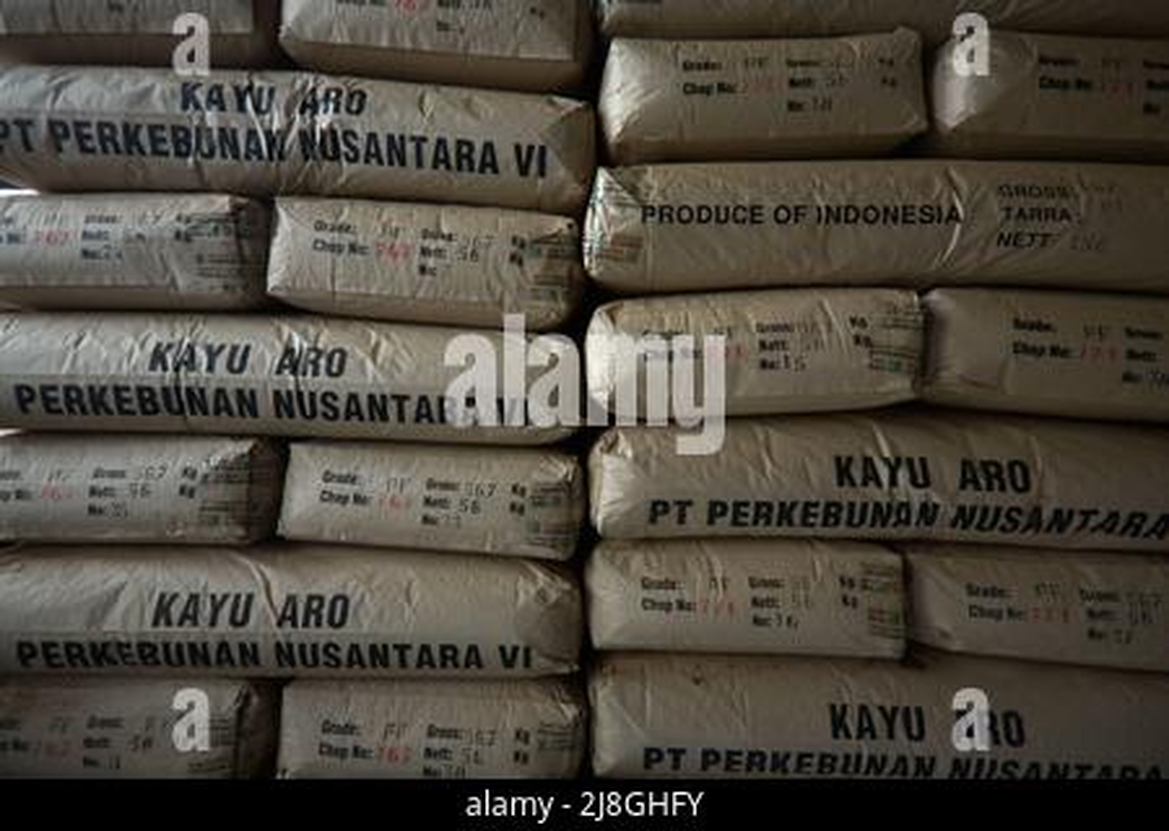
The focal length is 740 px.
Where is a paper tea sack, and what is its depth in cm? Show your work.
Location: (765, 349)
Endpoints: (585, 349), (920, 346)
Apparent size = √((920 - 585)² + (349 - 346)²) = 335 px
True size ≈ 57.0 cm
Distance from the camera = focal length × true size / apparent size = 740 × 57.0 / 335 = 125.9 cm
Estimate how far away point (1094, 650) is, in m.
1.315
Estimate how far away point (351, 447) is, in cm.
135.7
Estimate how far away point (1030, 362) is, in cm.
126.5
